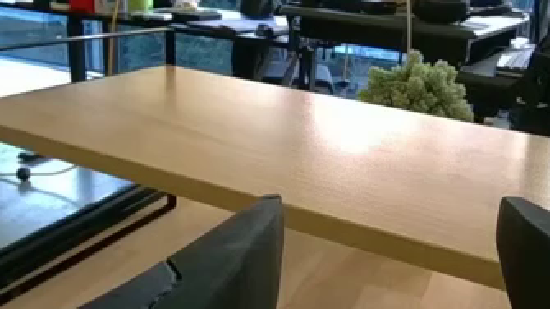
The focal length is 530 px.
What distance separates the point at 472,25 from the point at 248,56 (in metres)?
1.430

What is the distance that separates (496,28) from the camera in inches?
43.54

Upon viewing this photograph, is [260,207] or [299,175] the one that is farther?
[299,175]

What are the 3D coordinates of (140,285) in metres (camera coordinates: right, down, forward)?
(-0.017, 0.017, 0.071)

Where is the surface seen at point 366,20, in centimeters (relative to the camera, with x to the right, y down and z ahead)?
(20.2, -29.2, 113.2)

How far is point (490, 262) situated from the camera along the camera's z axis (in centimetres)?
20.6

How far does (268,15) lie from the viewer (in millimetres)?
2786

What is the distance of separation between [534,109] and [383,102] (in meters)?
0.224

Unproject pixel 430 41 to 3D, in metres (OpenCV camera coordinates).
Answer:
(0.320, -0.230, 1.050)

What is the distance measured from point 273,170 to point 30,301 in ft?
0.779

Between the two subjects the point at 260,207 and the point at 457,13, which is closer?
the point at 260,207

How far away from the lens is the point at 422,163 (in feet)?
0.994

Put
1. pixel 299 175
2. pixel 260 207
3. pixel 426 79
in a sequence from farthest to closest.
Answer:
pixel 426 79, pixel 299 175, pixel 260 207

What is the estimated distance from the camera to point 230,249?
0.269 ft

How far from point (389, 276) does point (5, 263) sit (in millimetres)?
297

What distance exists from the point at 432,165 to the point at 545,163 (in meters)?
0.077

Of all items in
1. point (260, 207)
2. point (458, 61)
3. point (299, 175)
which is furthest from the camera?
point (458, 61)

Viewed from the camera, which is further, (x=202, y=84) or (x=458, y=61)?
(x=458, y=61)

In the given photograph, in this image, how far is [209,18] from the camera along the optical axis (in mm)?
2512

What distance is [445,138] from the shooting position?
35.0 cm

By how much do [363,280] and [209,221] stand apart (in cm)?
16.9

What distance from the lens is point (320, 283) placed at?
0.440 m

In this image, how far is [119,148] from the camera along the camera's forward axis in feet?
0.989
